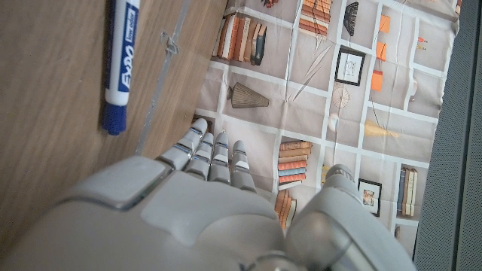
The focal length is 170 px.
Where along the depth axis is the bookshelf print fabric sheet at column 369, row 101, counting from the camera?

0.59 metres

